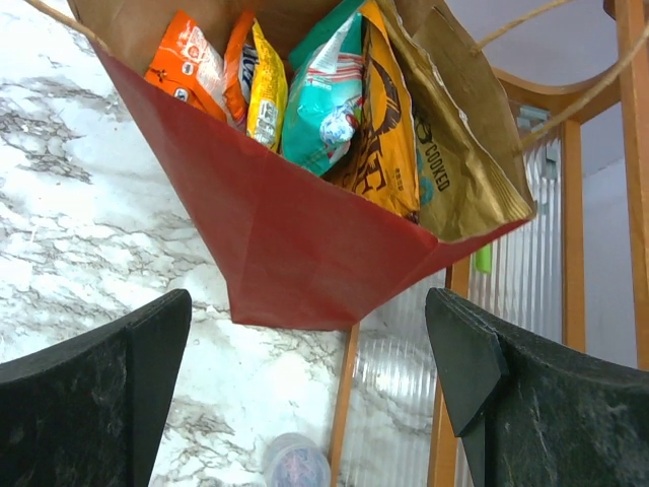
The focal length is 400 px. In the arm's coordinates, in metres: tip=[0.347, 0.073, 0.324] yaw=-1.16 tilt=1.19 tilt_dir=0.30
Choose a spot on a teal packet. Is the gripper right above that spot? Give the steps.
Teal packet: pixel (326, 95)
Going straight down, the gripper lands at: (241, 343)
Offset right in the picture ≈ 0.043 m
Offset up in the picture ≈ 0.183 m
Picture right, in the arm's axes = (cos(yaw), sin(yaw)) = (cos(-1.16), sin(-1.16)) = (0.399, -0.917)
Picture up, in the arm's axes = (-sin(yaw), cos(yaw)) = (0.917, 0.399)
Move = offset right * picture right + offset up * picture up = 0.043 * (0.399, -0.917) + 0.183 * (0.917, 0.399) = (0.185, 0.034) m
New position = tip + move = (0.347, 0.073) + (0.185, 0.034) = (0.532, 0.107) m
Distance to move = sqrt(0.185^2 + 0.034^2) = 0.188 m
Lined up (within 0.02 m)? 0.188 >= 0.02, so no
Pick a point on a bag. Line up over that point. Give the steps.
Bag: pixel (309, 256)
Going straight down, the gripper lands at: (241, 343)
Offset right in the picture ≈ 0.032 m
Offset up in the picture ≈ 0.050 m
Picture right, in the arm's axes = (cos(yaw), sin(yaw)) = (cos(-1.16), sin(-1.16)) = (0.399, -0.917)
Picture up, in the arm's axes = (-sin(yaw), cos(yaw)) = (0.917, 0.399)
Move = offset right * picture right + offset up * picture up = 0.032 * (0.399, -0.917) + 0.050 * (0.917, 0.399) = (0.059, -0.009) m
New position = tip + move = (0.347, 0.073) + (0.059, -0.009) = (0.406, 0.064) m
Distance to move = sqrt(0.059^2 + (-0.009)^2) = 0.060 m
Lined up to begin with (within 0.02 m)? 0.060 >= 0.02, so no
